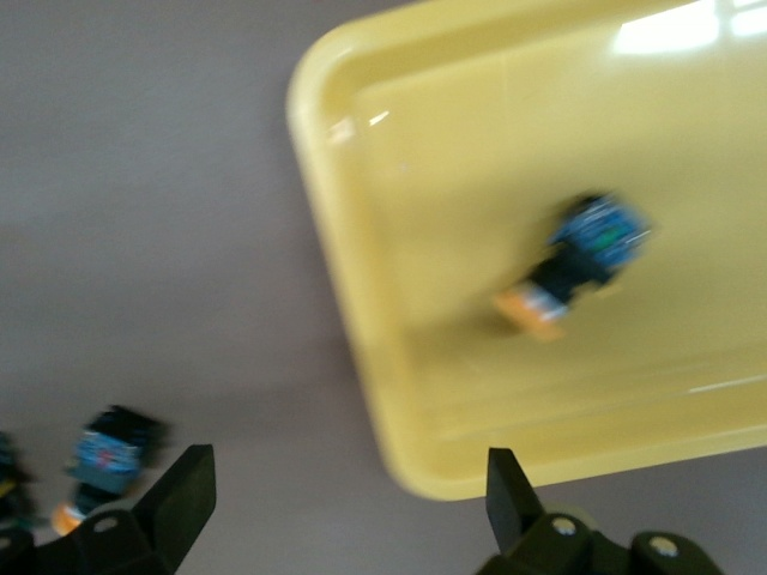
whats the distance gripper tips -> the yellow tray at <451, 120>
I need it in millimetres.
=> 175
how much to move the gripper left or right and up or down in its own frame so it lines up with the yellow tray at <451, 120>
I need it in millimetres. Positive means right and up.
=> [46, 139]
